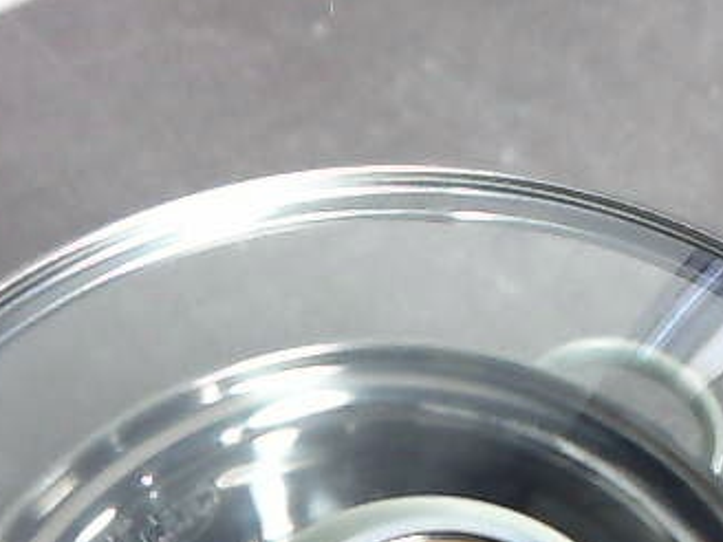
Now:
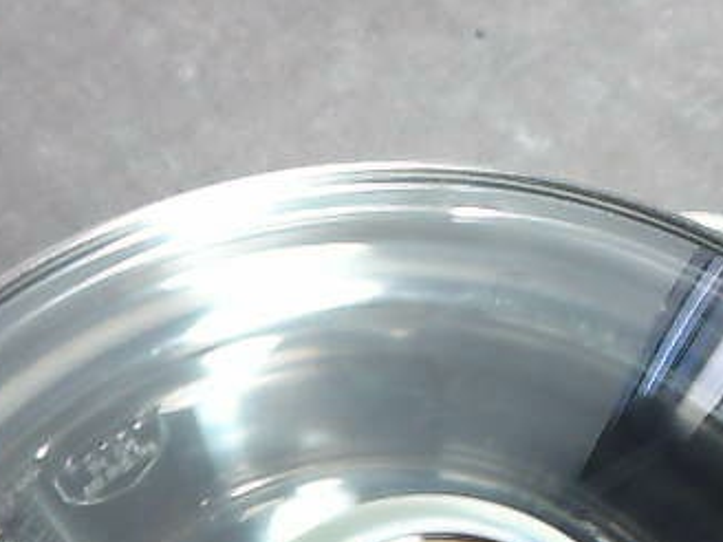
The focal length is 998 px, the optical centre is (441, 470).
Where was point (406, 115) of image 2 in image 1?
[411, 263]
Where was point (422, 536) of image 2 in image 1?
moved
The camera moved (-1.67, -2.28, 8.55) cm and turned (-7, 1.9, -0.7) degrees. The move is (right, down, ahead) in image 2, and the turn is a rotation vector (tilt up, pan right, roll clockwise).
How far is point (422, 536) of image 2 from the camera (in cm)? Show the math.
Match in image 1: it moved, so can't triangulate
Estimated depth ≈ 11.8 cm
